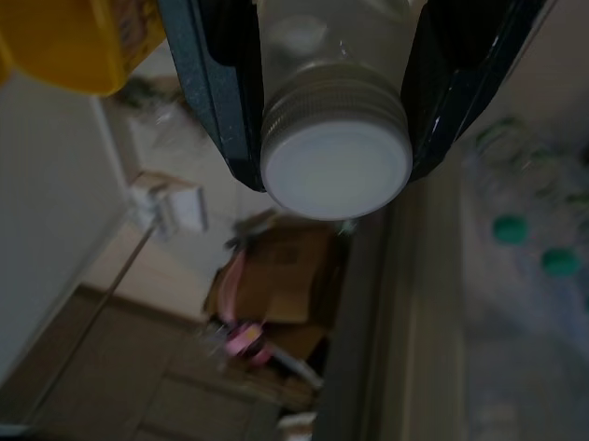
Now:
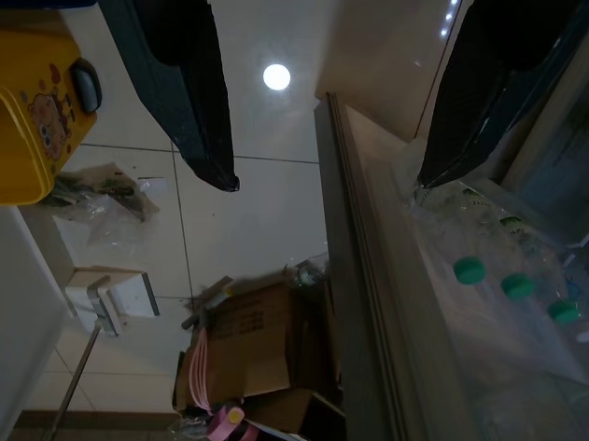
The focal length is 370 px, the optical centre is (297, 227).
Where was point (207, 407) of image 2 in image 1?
[231, 320]
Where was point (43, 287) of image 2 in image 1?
[110, 180]
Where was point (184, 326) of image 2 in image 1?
[228, 245]
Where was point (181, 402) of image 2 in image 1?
[210, 310]
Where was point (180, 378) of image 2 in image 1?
[213, 289]
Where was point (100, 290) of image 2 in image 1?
[159, 195]
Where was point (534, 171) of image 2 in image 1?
out of view
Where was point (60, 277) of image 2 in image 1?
[126, 175]
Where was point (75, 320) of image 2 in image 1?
[134, 217]
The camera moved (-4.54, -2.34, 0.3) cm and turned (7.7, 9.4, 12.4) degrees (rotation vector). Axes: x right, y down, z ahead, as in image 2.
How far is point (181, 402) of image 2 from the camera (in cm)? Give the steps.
In image 1: (210, 310)
Lens distortion: small
Corrected for the turn = (210, 310) rotated by (-7.7, -9.4, -12.4) degrees = (166, 395)
Disparity in x = 166 - 181 = -15 px
Pixels from centre = 166 - 297 = -131 px
Depth = (focal length * move right - pixels from centre * move ahead) / disparity = (370 * (-4.54) - (-131) * 0.3) / (-15) = (-1679.8 - (-39.3)) / (-15) = -1640.5 / (-15) = 109.4 cm
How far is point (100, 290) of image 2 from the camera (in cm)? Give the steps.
In image 1: (159, 195)
Lens distortion: small
Corrected for the turn = (159, 195) rotated by (-7.7, -9.4, -12.4) degrees = (86, 284)
Disparity in x = 86 - 100 = -14 px
Pixels from centre = 86 - 297 = -211 px
Depth = (focal length * move right - pixels from centre * move ahead) / disparity = (370 * (-4.54) - (-211) * 0.3) / (-14) = (-1679.8 - (-63.3)) / (-14) = -1616.5 / (-14) = 115.5 cm
